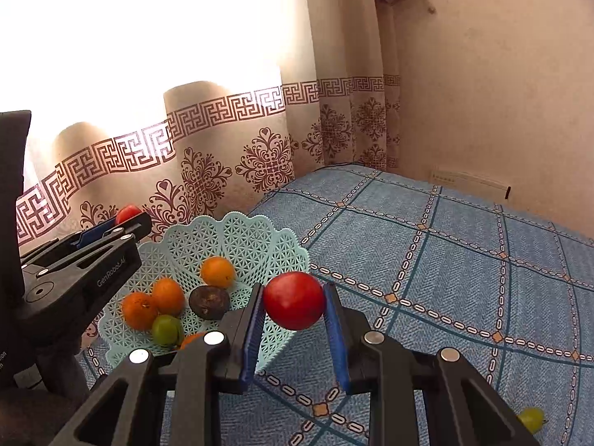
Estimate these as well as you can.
A card covers exactly one half of the image, left or right. Which half must it be if the green tomato near <167, 328> is showing?

right

A sideways reach starts at the green tomato near <167, 328> and ends at the red tomato near <295, 300>. Which image direction is that, left or right?

right

If a function returns true when its first argument is farther from the camera, does `check(the red tomato near <295, 300>, the green tomato near <167, 328>)` return true?

no

